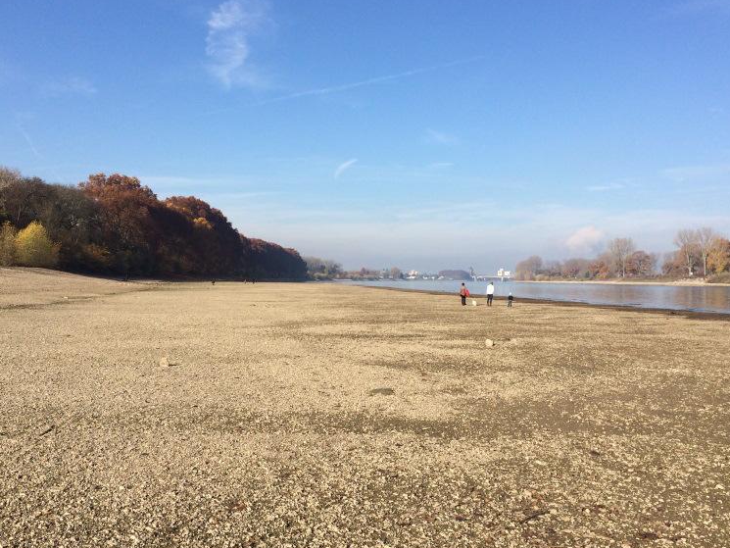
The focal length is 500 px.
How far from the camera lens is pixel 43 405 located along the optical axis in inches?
294

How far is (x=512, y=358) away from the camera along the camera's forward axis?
12.7m

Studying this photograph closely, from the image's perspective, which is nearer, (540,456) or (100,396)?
(540,456)

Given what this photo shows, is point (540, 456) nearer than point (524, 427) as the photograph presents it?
Yes

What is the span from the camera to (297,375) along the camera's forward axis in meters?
10.1

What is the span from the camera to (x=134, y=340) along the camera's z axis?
14364mm

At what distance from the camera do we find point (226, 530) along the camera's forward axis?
13.1 ft

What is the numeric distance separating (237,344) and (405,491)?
1031 cm

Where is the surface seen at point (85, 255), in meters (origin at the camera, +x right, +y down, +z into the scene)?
(-38.01, -2.48, 67.55)

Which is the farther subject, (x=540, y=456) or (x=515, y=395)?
(x=515, y=395)

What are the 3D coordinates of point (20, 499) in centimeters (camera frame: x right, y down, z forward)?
(-306, 201, 440)

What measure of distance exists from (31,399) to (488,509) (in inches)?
280

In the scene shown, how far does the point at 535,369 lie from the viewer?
11.3 meters

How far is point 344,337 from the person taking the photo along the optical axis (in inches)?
653

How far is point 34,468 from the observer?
16.8 ft

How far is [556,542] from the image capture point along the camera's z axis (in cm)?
391

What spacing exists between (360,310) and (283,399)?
2215cm

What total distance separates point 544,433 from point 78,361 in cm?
968

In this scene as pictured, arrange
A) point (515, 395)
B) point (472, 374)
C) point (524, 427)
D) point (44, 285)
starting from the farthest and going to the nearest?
point (44, 285) > point (472, 374) > point (515, 395) > point (524, 427)

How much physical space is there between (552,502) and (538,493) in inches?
7.9

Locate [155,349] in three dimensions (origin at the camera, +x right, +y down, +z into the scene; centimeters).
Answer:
(-545, 197, 1291)

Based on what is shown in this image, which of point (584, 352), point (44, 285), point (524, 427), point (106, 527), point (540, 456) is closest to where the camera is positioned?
point (106, 527)

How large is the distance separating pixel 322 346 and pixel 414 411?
7.04m
